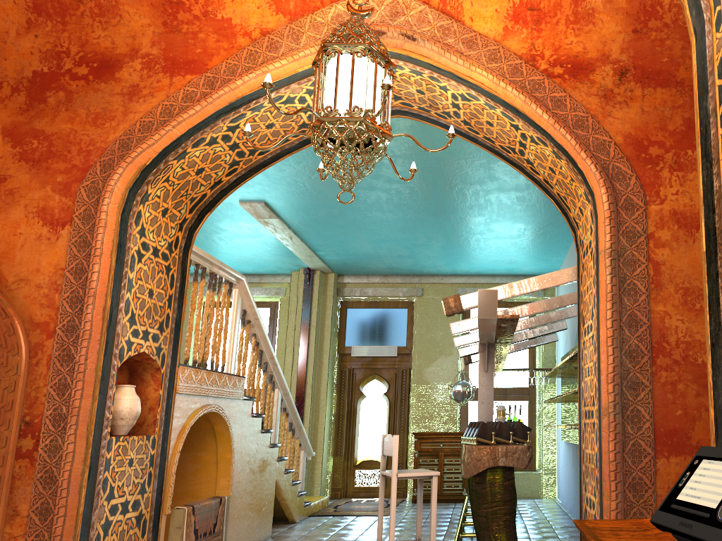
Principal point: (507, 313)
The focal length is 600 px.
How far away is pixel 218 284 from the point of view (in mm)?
6393

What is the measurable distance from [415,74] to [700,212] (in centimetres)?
346

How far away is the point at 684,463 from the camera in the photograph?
4.21m

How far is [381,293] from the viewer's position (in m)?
12.2

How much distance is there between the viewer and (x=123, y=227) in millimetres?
4508

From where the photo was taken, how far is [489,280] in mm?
12320

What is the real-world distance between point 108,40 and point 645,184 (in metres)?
4.29

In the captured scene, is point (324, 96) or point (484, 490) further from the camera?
point (484, 490)

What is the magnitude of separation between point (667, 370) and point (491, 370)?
2.82 metres

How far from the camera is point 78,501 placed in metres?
4.06

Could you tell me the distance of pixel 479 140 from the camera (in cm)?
568

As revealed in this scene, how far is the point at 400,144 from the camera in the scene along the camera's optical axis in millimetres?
6565

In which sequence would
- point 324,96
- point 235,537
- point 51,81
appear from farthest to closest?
point 235,537, point 51,81, point 324,96

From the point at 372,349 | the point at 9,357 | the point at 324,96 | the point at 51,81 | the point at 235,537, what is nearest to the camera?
the point at 324,96

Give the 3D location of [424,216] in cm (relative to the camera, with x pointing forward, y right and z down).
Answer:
(884, -123, -143)

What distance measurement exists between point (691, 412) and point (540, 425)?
7868 millimetres

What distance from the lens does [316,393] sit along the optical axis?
11.6m

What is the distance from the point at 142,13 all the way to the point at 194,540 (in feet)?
14.8

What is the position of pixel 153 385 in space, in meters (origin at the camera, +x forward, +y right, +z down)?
(5.06, -2.96, 0.61)

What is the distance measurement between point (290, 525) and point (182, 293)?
15.0 ft

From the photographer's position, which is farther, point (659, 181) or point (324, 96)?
point (659, 181)

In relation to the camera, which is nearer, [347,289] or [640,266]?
[640,266]

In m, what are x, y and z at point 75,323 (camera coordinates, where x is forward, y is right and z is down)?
(4.24, -3.04, 0.07)
